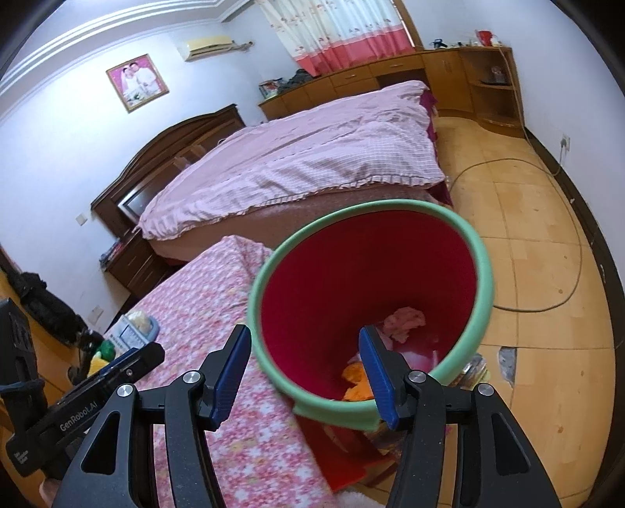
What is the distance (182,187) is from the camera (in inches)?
63.98

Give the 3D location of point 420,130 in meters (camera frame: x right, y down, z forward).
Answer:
(0.392, -0.474, 0.675)

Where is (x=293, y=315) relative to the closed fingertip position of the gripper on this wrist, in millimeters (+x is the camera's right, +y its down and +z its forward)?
(-19, 27, 182)

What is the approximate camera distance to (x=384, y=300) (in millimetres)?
398

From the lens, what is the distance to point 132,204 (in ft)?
5.461

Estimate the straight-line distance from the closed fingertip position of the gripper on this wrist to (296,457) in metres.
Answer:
0.115

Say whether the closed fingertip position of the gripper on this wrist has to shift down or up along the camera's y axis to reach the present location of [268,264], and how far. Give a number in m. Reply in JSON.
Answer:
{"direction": "up", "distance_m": 0.040}

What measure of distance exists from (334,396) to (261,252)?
32.2 cm

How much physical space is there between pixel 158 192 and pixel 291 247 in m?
2.151

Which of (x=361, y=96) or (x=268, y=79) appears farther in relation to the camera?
(x=268, y=79)

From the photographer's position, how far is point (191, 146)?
82.75 inches

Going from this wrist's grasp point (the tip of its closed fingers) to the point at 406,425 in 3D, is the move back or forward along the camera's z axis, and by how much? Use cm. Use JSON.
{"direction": "back", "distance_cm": 6.8}

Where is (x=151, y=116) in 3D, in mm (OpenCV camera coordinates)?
(-1593, -1544, 1724)

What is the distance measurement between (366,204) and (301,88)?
3107 mm

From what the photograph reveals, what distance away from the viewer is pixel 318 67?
2.288m

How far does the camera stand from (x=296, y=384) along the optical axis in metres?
0.205

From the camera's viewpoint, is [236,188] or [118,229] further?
[118,229]

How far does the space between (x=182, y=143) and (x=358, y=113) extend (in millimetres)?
1933

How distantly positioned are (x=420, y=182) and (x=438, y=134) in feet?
5.831

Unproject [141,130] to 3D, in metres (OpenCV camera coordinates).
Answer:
(-1.631, -1.350, 1.677)

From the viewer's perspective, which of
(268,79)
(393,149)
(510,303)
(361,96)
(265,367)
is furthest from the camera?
(268,79)

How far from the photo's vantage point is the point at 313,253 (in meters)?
0.319

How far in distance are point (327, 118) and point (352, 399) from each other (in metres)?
1.419

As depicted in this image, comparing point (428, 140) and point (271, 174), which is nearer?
point (428, 140)

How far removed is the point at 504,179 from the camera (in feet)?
3.285

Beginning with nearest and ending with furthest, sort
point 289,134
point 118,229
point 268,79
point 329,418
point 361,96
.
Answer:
point 329,418 < point 289,134 < point 361,96 < point 118,229 < point 268,79

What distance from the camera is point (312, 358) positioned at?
1.088ft
